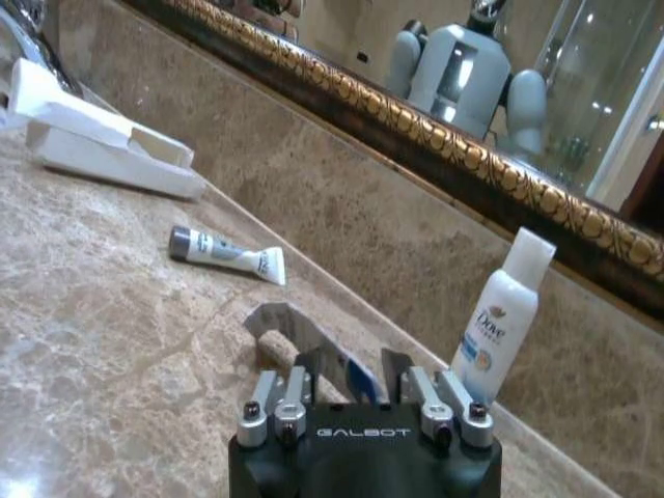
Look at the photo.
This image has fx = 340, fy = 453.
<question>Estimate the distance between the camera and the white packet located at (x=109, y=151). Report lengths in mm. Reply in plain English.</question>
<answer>Around 347 mm.</answer>
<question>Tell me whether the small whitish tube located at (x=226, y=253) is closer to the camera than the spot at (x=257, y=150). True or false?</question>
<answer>True</answer>
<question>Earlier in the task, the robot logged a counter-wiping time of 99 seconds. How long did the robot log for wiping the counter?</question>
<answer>The robot logged 99 seconds for wiping the counter.</answer>
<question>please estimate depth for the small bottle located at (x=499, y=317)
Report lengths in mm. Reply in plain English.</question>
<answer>About 252 mm.</answer>
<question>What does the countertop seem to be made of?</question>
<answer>It seems to be made of polished stone, such as marble.</answer>
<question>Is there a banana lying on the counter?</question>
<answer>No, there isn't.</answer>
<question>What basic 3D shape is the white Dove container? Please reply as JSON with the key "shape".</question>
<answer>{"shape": "cylinder"}</answer>
